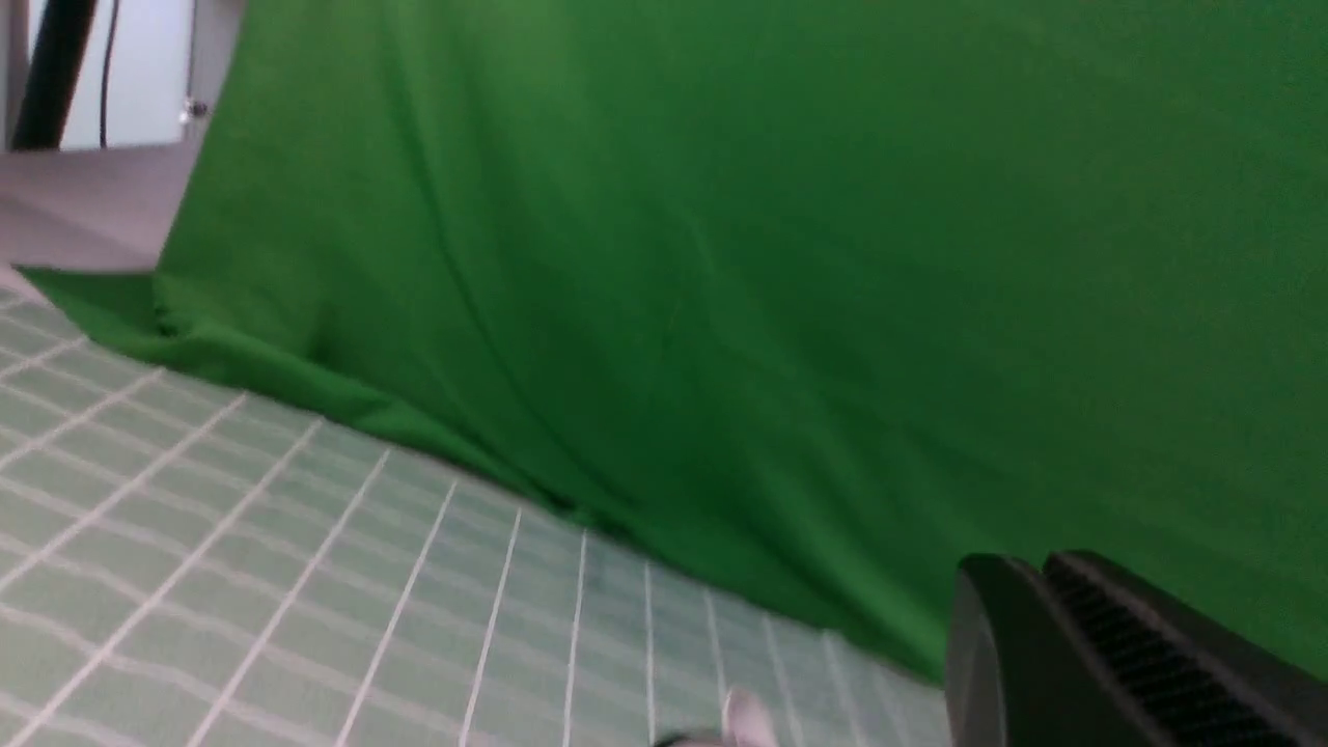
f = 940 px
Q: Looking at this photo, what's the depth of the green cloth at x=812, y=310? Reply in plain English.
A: I'd estimate 65.8 centimetres.
